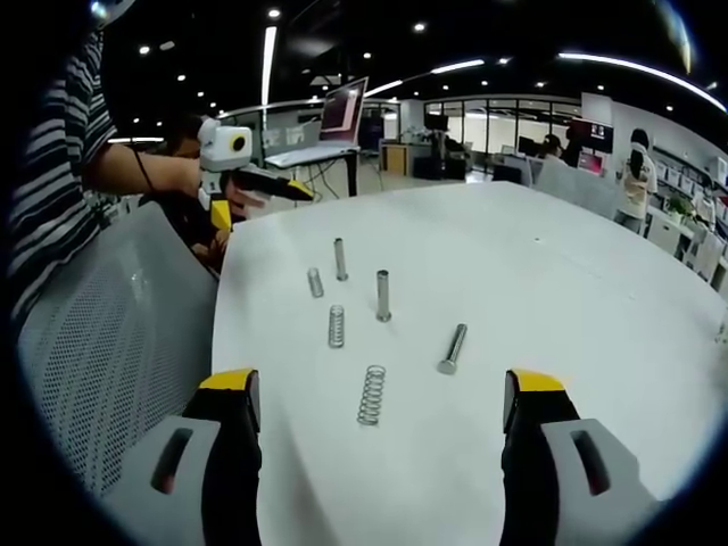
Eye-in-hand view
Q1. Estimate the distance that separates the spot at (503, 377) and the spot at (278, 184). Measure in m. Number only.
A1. 0.386

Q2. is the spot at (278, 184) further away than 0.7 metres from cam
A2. No

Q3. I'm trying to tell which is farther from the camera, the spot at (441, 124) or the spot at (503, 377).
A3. spot at (441, 124)

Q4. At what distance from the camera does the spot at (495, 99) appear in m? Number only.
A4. 4.293

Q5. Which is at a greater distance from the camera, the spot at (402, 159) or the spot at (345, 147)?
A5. spot at (402, 159)

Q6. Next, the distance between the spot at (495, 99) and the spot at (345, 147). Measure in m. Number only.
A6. 6.117

